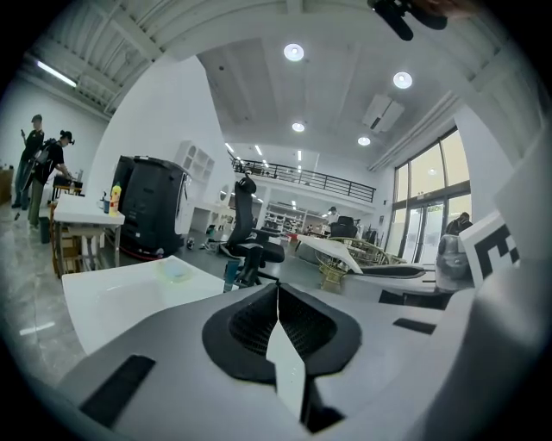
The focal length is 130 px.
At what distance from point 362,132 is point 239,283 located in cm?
711.2

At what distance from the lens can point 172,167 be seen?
3.547 ft

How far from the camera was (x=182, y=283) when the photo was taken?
318 millimetres

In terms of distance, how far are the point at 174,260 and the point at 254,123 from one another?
7.770 metres

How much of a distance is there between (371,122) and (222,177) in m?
5.759

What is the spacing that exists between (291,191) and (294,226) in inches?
65.85

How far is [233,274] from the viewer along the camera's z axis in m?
0.344

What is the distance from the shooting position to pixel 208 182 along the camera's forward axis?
3170 mm

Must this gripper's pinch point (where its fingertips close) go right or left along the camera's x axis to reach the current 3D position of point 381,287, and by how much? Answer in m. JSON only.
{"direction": "right", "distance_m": 0.088}

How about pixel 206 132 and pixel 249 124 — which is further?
pixel 249 124

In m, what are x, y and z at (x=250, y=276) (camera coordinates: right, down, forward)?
(-0.058, 0.124, 0.271)

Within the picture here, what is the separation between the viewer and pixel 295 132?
581.4 cm

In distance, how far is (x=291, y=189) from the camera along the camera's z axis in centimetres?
599.3

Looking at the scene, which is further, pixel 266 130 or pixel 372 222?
pixel 266 130

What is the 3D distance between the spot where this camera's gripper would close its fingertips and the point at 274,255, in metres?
1.118

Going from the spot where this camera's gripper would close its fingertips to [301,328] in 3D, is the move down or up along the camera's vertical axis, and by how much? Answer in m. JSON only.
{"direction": "down", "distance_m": 0.024}

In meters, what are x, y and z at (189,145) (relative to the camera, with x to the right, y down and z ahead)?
(-1.792, -1.542, 2.162)

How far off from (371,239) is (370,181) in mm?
3217

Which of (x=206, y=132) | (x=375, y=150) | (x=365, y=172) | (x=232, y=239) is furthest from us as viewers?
(x=365, y=172)

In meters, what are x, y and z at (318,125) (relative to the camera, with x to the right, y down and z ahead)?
(2.001, -4.542, 5.269)

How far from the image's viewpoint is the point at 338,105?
3.940 metres

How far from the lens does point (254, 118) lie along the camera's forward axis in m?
5.769

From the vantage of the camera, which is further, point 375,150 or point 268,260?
point 375,150

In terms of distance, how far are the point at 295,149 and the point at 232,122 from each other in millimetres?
4002

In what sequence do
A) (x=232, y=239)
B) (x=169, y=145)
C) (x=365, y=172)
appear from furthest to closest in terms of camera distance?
(x=365, y=172) → (x=169, y=145) → (x=232, y=239)

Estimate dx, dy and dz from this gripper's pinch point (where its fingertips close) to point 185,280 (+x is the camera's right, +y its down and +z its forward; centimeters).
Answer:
(-29.1, 13.5, 22.7)

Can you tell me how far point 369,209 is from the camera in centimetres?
543.4
